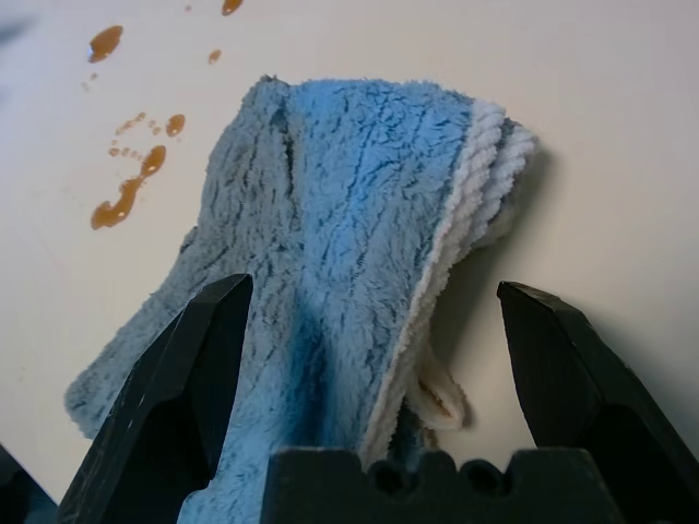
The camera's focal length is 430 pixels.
The estimated distance from the surface at (364,186) to the rag @ (328,218) is 1.5 centimetres.
The estimated distance from the surface at (191,151) to the surface at (566,52) is 16.4 centimetres.
The estimated distance from the surface at (111,449) to the surface at (187,19) is 26.9 centimetres.
The estimated distance from the surface at (486,488) to the surface at (220,425) is 5.6 centimetres.
Of the rag @ (328,218) and the surface at (187,19), the shallower in depth is the rag @ (328,218).
Of the surface at (220,425) and the surface at (111,449), the camera is closer to the surface at (111,449).
